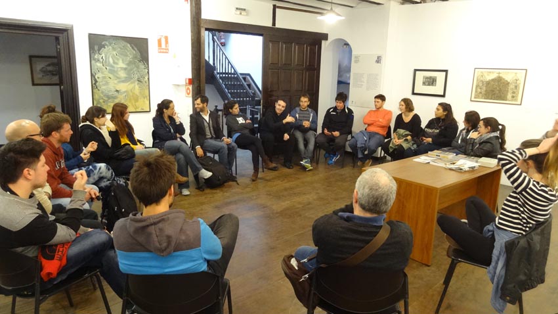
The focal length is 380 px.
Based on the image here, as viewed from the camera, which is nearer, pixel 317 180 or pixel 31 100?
pixel 317 180

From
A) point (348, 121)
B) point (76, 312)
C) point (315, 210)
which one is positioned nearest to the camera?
point (76, 312)

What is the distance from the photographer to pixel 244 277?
116 inches

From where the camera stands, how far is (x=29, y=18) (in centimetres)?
450

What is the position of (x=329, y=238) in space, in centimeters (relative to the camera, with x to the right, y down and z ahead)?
(24, 38, 177)

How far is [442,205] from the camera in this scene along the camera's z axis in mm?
3557

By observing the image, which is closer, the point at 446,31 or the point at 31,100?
the point at 446,31

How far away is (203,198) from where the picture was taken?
186 inches

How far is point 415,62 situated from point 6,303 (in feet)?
20.8

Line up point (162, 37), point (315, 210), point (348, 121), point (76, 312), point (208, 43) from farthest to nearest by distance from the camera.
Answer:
point (208, 43), point (348, 121), point (162, 37), point (315, 210), point (76, 312)

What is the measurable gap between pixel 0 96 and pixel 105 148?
15.0 feet

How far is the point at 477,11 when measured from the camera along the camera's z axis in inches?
225

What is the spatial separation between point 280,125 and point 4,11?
3871 millimetres

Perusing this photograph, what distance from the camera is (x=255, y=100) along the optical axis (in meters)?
9.56

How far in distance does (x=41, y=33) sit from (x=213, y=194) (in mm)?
2861

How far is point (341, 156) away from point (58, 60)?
4770 mm

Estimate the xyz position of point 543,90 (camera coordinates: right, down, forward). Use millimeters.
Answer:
(3656, -911, 5262)

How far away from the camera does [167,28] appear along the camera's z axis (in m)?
5.62

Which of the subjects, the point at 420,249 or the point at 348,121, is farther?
the point at 348,121

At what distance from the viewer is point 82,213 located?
7.21 feet

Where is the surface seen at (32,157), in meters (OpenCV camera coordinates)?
(-1.27, 0.00, 1.97)

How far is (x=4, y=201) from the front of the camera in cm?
182

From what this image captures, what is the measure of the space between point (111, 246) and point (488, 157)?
384cm
